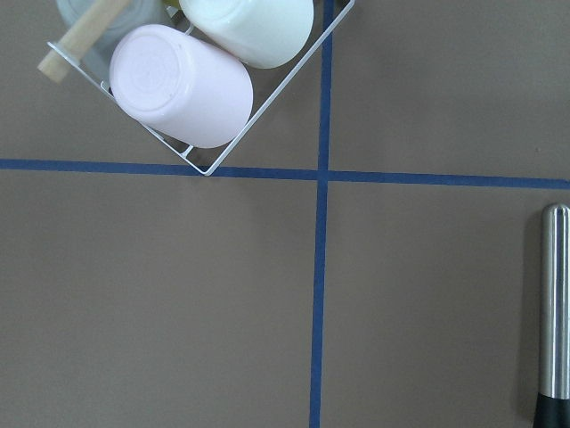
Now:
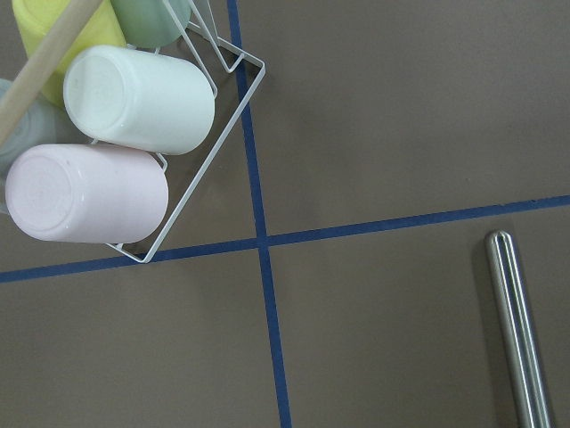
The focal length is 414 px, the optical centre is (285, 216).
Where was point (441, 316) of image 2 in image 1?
[484, 276]
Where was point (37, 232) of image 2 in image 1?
[137, 111]
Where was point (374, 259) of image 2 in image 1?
[430, 211]
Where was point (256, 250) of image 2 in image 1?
[315, 182]
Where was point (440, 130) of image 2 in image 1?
[521, 94]
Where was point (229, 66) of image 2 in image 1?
out of view
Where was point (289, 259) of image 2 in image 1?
[346, 196]
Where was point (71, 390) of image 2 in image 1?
[119, 284]
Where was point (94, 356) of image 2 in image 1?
[145, 255]
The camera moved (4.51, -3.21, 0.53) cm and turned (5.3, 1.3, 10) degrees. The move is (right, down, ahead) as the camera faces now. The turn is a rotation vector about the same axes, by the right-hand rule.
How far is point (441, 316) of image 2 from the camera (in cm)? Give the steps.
Match in image 1: (484, 276)
Lens distortion: small
With the camera's turn undone = (484, 276) rotated by (-5.3, -1.3, -10) degrees = (486, 280)
Shift in x = 486 − 441 = 45 px
Pixels from centre = 486 − 285 = 201 px
Depth = (focal length × move right − pixels from centre × move ahead) ÷ shift = (414 × 4.51 − 201 × 0.53) ÷ 45 = (1867.14 − 106.53) ÷ 45 = 1760.61 ÷ 45 = 39.1 cm
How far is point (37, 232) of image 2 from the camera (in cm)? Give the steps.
Match in image 1: (137, 111)
Lens distortion: small
With the camera's turn undone = (137, 111) rotated by (-5.3, -1.3, -10) degrees = (116, 178)
Shift in x = 116 − 37 = 79 px
Pixels from centre = 116 − 285 = -169 px
Depth = (focal length × move right − pixels from centre × move ahead) ÷ shift = (414 × 4.51 − (-169) × 0.53) ÷ 79 = (1867.14 − (-89.57)) ÷ 79 = 1956.71 ÷ 79 = 24.8 cm
